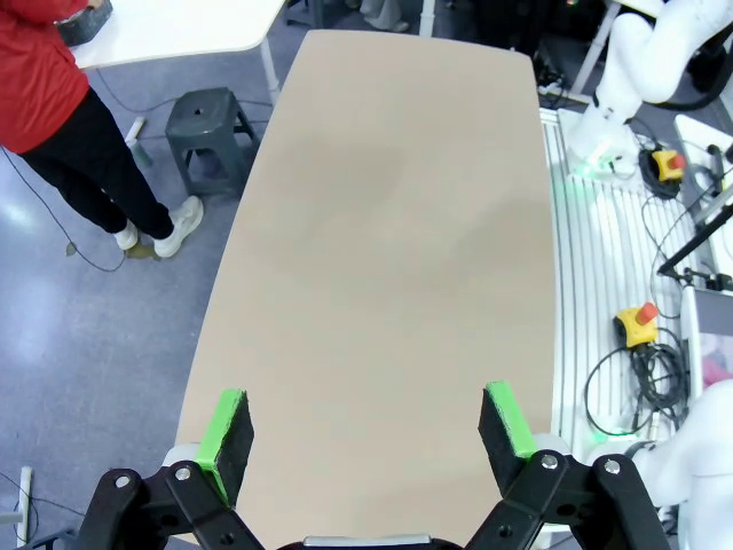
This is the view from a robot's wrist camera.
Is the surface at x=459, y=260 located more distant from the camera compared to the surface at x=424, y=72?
nope

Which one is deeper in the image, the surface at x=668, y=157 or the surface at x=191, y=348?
surface at x=191, y=348

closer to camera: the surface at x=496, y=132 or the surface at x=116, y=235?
surface at x=496, y=132

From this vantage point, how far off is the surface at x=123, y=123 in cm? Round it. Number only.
206

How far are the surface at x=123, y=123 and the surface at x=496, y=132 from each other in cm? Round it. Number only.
221

